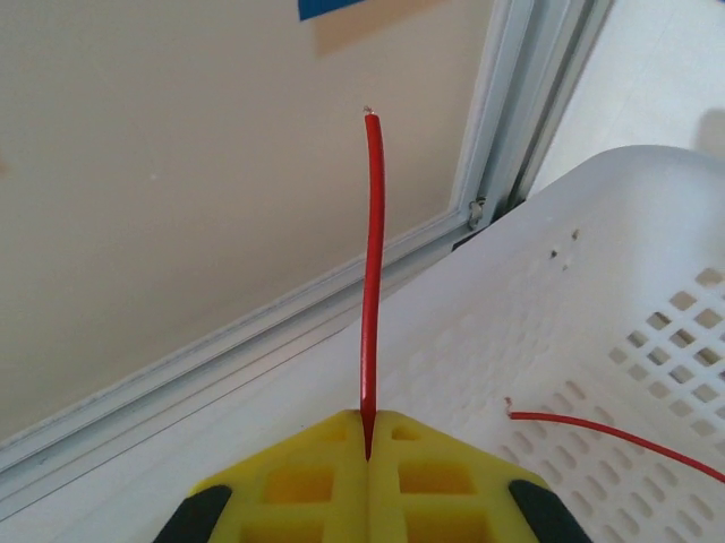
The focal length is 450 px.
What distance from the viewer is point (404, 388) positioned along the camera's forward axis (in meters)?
0.136

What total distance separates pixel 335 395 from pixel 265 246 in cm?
14.4

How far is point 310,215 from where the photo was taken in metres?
0.246

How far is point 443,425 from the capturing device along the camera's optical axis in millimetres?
177

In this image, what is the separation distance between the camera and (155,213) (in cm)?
18.9

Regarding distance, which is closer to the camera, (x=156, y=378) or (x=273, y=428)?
(x=273, y=428)

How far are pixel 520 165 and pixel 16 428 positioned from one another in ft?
1.040

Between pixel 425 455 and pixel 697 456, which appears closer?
pixel 425 455

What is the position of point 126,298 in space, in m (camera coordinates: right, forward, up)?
(-0.114, 0.214, -0.013)

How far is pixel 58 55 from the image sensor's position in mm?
130

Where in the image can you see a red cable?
[372, 283]

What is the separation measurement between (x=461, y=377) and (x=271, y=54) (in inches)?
5.45

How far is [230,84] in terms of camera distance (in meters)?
0.165

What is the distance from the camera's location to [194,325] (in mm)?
250

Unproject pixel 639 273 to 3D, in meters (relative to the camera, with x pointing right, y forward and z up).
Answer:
(0.108, 0.173, -0.001)

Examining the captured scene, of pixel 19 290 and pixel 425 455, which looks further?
pixel 19 290

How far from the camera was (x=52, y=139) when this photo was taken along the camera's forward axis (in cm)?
14.5

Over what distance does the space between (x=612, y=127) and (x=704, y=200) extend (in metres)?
0.102
